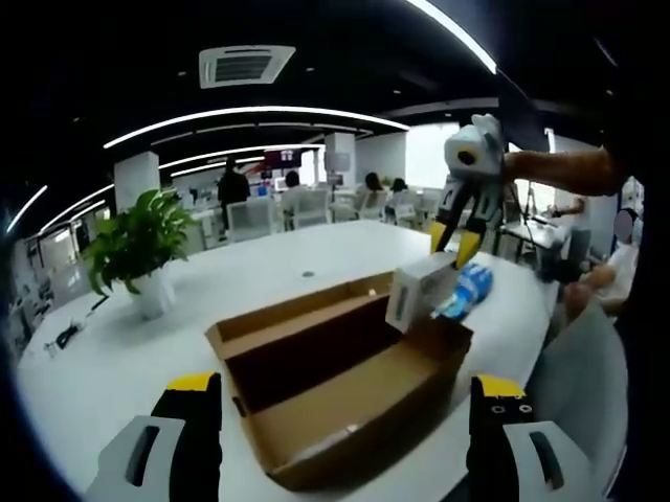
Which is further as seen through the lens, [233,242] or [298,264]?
[233,242]

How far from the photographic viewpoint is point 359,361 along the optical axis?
343 mm

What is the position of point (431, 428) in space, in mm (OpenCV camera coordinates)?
(110, 198, 221)

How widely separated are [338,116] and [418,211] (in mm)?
3186

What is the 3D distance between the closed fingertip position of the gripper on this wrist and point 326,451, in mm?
98

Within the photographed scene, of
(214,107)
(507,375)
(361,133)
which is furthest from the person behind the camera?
(361,133)

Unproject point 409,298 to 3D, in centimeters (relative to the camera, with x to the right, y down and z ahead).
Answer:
(5.8, 2.2, 20.0)

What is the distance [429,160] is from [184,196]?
591.2cm

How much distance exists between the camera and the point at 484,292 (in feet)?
1.606

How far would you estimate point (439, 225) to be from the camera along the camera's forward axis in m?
0.261

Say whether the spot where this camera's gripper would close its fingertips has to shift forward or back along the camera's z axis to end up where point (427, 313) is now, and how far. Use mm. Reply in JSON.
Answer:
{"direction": "forward", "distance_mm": 110}

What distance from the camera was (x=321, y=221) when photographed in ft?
9.144

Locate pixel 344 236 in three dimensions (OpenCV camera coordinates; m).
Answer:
(-0.010, -0.179, 1.037)

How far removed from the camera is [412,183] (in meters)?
5.041

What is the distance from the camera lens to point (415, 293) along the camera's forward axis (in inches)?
7.63

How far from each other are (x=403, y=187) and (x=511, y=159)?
11.393 ft

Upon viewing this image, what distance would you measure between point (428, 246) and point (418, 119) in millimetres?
5137

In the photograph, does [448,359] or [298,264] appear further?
[298,264]

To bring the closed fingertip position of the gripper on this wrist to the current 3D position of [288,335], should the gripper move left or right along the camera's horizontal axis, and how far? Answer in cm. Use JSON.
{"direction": "left", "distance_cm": 7.3}

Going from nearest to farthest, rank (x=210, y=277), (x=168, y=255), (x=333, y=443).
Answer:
(x=333, y=443) < (x=168, y=255) < (x=210, y=277)

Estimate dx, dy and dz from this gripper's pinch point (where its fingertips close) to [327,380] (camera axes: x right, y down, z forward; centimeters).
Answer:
(-2.7, 10.9, 18.3)

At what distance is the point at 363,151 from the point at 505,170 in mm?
6636

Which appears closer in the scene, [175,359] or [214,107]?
[175,359]

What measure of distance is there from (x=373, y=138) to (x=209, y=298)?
643.2 cm

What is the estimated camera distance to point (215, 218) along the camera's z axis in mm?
2550

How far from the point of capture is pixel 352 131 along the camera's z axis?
5.373 metres

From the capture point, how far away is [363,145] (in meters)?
5.779
